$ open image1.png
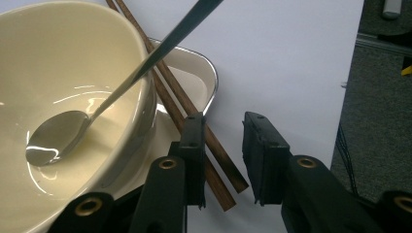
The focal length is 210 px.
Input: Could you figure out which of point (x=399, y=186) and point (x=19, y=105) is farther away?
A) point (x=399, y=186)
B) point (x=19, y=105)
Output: A) point (x=399, y=186)
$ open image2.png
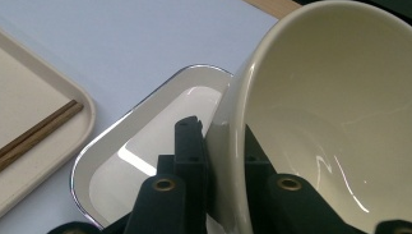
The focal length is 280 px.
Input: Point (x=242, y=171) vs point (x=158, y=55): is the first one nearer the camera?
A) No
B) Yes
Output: B) Yes
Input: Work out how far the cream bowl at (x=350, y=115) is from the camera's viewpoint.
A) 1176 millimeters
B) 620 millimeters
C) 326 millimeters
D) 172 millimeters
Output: D) 172 millimeters
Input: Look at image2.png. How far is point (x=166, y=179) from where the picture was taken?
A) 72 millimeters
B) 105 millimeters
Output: A) 72 millimeters
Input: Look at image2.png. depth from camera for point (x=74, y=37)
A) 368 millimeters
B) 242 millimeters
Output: B) 242 millimeters
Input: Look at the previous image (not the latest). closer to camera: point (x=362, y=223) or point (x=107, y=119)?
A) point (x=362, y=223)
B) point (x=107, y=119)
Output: A) point (x=362, y=223)
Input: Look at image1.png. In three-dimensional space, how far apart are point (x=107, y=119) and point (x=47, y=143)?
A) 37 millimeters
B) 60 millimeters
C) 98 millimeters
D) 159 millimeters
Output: A) 37 millimeters
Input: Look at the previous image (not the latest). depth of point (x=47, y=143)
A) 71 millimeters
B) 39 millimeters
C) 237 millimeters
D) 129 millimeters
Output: D) 129 millimeters
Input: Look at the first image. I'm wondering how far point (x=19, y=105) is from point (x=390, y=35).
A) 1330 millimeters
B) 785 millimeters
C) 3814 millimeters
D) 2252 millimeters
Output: A) 1330 millimeters
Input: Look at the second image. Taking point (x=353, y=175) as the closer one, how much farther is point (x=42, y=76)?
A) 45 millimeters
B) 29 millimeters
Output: B) 29 millimeters
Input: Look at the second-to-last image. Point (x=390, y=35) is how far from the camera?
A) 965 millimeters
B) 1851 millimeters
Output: A) 965 millimeters
